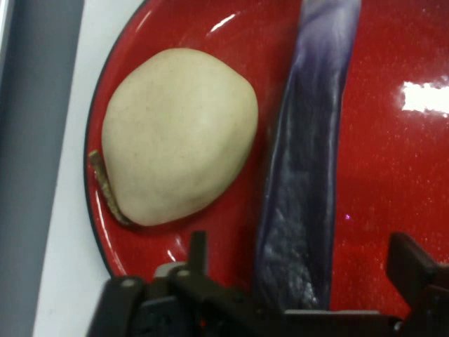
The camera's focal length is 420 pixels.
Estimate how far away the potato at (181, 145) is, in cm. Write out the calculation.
True span ≈ 7.6 cm
Edges: (108, 104), (236, 176)
Apparent span = √((236 - 108)² + (176 - 104)²) = 147 px
Depth = focal length × true span / apparent span = 420 × 7.6 / 147 = 21.7 cm
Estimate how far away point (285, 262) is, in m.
0.20
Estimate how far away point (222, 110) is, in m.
0.20
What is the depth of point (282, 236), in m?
0.20
